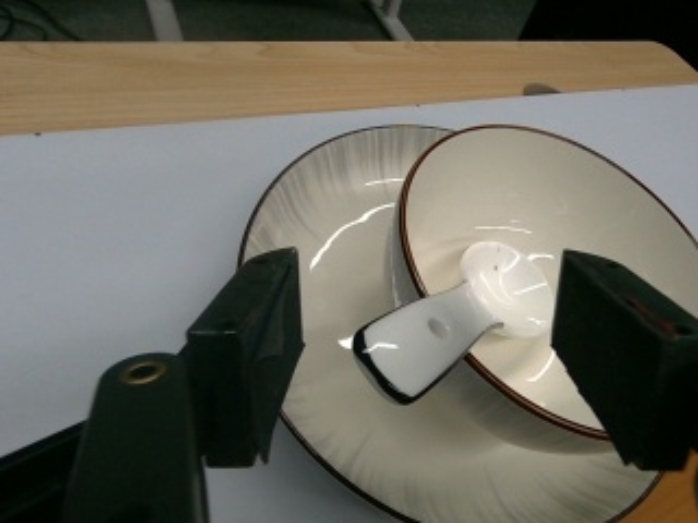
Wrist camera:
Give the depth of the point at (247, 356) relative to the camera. 7.1 centimetres
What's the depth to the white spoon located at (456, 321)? 11.3 centimetres
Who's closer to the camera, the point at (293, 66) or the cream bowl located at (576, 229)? the cream bowl located at (576, 229)
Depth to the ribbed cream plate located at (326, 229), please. 20.8 centimetres
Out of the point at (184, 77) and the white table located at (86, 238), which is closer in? the white table located at (86, 238)
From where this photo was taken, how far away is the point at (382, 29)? 159.2 centimetres
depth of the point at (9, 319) 17.0 centimetres
